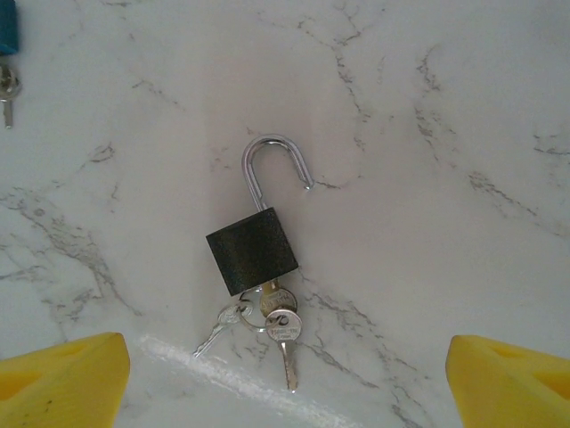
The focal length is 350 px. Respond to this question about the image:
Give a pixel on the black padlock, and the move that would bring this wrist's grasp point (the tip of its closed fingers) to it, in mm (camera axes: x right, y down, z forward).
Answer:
[253,250], offset (-14, -22, 52)

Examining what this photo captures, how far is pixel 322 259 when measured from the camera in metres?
0.154

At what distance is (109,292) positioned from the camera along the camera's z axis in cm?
16.8

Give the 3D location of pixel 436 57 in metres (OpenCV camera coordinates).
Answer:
(0.064, -0.067, 0.146)

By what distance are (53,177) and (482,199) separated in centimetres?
19.7

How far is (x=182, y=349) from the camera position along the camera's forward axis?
6.42 inches

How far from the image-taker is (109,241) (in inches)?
6.58

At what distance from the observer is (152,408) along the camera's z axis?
0.166 m

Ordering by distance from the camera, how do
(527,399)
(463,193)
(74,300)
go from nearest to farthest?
1. (527,399)
2. (463,193)
3. (74,300)

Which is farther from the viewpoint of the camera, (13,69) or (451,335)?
(13,69)

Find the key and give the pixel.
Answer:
(283, 334)

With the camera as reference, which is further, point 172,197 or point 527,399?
point 172,197

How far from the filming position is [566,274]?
0.141 meters

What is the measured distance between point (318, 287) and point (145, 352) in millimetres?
88

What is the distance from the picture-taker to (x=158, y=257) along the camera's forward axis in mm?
164

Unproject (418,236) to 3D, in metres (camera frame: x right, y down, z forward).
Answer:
(0.057, 0.008, 0.148)

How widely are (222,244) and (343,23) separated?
0.355 feet

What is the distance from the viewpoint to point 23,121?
0.172 meters

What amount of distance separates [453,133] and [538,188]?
0.041 metres
